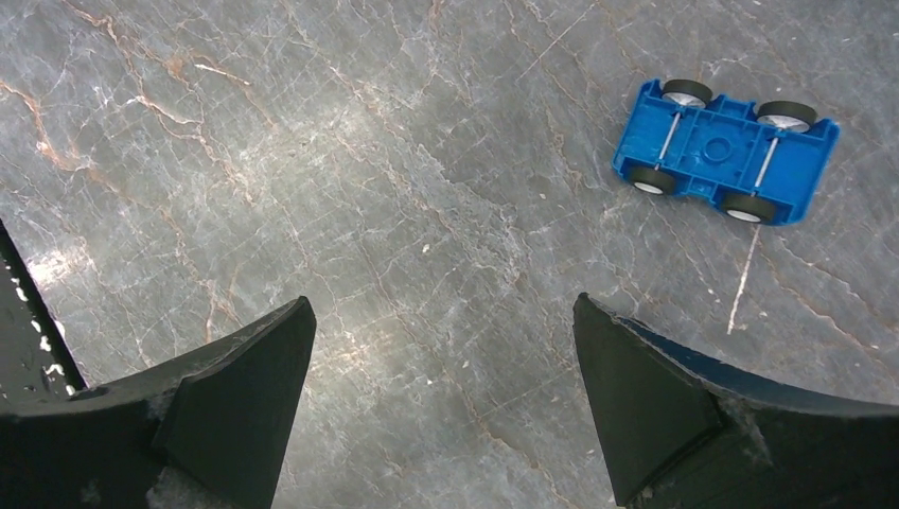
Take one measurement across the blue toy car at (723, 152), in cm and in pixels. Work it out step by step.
True span ~ 5.5 cm
Endpoints: (709, 203), (739, 101)
Span in pixels = sqrt((739 - 709)**2 + (203 - 101)**2) = 106 px
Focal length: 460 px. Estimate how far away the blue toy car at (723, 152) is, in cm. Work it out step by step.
Distance = focal length * true span / span in pixels = 460 * 5.5 / 106 = 23.9 cm
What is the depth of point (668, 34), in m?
0.260
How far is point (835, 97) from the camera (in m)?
0.261
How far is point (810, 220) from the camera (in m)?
0.266
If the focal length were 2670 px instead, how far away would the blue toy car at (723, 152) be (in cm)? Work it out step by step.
Distance = focal length * true span / span in pixels = 2670 * 5.5 / 106 = 138.5 cm
